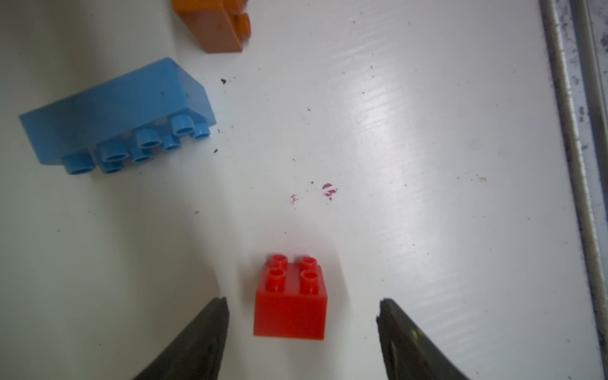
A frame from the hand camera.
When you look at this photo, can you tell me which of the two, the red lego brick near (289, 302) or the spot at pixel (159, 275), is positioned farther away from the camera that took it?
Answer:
spot at pixel (159, 275)
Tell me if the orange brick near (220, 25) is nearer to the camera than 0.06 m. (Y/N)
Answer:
N
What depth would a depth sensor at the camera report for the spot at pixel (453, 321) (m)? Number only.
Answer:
0.127
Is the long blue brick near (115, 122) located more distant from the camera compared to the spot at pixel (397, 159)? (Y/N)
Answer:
N
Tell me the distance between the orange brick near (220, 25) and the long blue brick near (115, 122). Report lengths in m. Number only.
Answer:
0.056
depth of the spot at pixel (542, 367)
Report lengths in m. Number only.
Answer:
0.132
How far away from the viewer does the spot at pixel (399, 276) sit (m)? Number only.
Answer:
0.124
